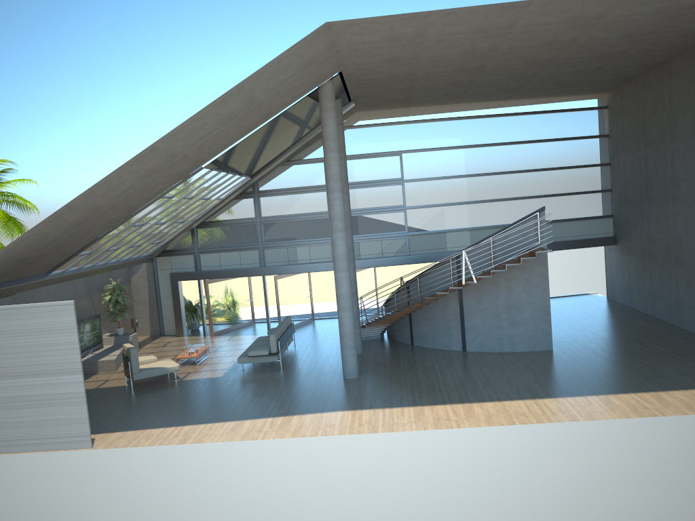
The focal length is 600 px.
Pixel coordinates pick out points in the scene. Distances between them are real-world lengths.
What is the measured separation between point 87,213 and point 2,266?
1.94 m

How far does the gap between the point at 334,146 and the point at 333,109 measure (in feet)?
2.78

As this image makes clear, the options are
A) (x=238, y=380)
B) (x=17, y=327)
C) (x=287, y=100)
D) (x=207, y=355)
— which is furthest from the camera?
(x=207, y=355)

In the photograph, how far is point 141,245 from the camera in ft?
59.4

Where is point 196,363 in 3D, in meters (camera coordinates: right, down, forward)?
(-4.24, 2.88, 16.88)

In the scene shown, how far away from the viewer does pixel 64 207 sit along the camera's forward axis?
1079cm

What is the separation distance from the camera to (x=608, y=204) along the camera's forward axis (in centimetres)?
2087

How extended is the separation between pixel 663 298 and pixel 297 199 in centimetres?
1163

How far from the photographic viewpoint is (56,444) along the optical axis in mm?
11118

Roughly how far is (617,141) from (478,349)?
936 cm

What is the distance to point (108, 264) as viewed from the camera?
57.8ft

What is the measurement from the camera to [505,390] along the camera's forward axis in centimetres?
1238

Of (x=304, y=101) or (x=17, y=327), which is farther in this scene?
(x=304, y=101)

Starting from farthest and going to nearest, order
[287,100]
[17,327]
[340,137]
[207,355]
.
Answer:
[207,355] → [340,137] → [287,100] → [17,327]

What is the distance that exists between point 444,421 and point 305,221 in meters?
10.8

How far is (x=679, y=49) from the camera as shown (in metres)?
14.5

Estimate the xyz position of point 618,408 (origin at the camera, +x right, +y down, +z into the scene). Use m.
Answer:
(4.89, 2.66, 10.86)

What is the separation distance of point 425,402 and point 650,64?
11044 mm

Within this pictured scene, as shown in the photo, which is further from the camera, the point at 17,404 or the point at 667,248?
the point at 667,248

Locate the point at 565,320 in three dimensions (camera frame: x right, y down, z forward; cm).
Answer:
(672, 185, 1858)

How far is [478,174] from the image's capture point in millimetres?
20189

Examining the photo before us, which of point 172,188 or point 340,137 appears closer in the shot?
point 172,188

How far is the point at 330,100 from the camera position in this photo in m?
13.7
